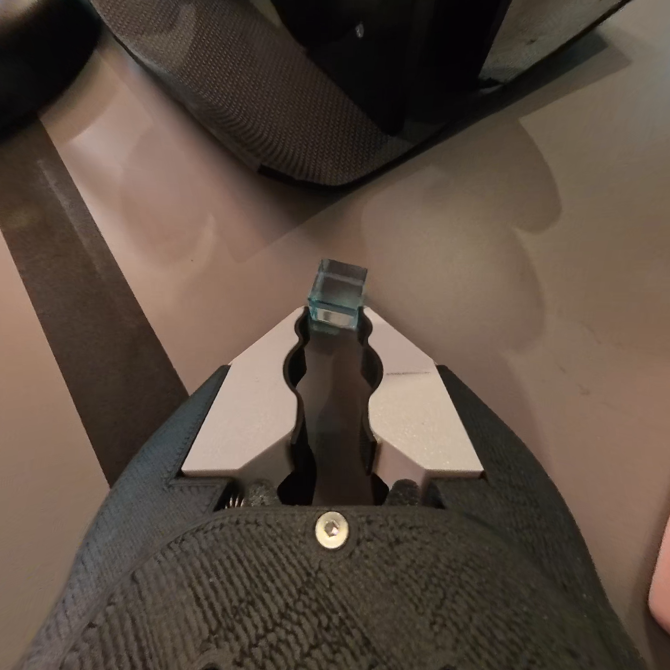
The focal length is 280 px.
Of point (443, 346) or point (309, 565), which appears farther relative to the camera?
point (443, 346)

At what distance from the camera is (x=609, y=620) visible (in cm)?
4.3

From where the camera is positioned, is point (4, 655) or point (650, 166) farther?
point (650, 166)

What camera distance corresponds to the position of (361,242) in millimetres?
171

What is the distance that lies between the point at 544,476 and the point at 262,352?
0.09 metres

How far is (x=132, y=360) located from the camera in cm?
14.7

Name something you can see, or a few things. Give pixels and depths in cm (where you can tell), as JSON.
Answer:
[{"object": "dark mat", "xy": [254, 109], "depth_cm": 19.1}, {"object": "small pale blue clear cube", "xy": [335, 293]}, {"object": "dark strip", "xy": [72, 290], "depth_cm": 15.8}]

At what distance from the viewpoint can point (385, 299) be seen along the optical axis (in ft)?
0.53

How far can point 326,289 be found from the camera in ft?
0.44

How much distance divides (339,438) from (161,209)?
0.570ft

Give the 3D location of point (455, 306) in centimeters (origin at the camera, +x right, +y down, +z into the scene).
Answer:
(6.9, -1.6, 16.0)

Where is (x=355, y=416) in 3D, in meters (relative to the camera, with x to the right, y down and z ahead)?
(0.010, 0.041, 0.141)

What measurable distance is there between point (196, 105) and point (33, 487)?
220mm

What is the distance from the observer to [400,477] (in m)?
0.07

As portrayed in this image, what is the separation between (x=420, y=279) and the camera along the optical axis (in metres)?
0.17

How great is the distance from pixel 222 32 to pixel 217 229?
17.0 cm

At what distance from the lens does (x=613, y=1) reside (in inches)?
8.01

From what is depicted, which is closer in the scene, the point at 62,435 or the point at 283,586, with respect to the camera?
the point at 283,586
